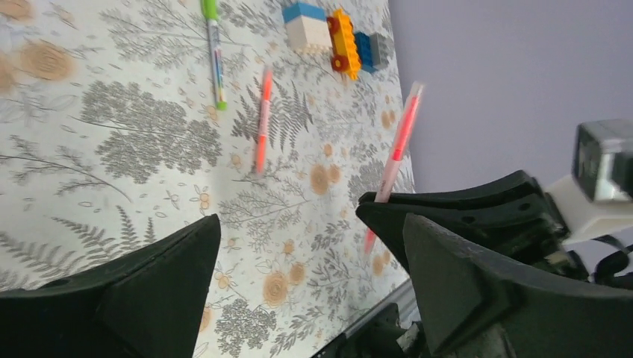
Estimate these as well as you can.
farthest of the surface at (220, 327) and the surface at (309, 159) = surface at (309, 159)
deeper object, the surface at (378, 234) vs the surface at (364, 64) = surface at (364, 64)
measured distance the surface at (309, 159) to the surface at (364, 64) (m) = 0.258
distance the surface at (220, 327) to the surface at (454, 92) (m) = 0.676
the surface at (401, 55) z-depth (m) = 0.796
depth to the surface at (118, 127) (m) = 0.273
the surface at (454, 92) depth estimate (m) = 0.729
